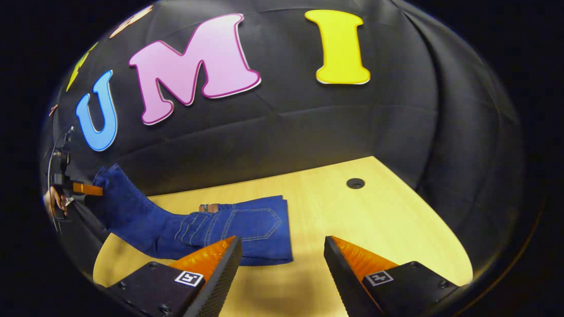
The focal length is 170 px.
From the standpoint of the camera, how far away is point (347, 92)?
426mm

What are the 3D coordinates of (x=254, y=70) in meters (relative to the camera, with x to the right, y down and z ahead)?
(-0.070, -0.265, 0.368)

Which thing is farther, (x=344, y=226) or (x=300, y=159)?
(x=300, y=159)

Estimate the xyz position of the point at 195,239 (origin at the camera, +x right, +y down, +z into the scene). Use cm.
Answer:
(-20.2, 21.2, 29.8)

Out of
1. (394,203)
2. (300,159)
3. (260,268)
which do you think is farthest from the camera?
(300,159)

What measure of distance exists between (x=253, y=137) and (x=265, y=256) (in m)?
0.357

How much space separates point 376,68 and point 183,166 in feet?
2.384

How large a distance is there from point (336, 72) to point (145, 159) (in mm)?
695

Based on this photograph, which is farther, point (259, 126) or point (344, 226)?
point (259, 126)

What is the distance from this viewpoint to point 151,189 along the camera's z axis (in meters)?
0.509

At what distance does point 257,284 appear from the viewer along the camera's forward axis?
8.07 inches

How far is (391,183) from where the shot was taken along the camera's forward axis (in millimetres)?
388

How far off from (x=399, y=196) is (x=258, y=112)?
45.6 cm

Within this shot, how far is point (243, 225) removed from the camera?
338 millimetres

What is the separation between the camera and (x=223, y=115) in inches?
16.46

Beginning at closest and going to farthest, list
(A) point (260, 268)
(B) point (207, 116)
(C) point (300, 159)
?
(A) point (260, 268), (B) point (207, 116), (C) point (300, 159)

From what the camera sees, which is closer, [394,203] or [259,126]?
[394,203]

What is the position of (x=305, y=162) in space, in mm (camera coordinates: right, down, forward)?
(80, 15, 546)

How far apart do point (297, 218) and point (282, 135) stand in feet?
0.887

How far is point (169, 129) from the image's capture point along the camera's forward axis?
402 mm

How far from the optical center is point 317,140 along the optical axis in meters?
0.505

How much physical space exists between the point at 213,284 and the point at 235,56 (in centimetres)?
48.2

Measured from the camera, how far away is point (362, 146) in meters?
0.532
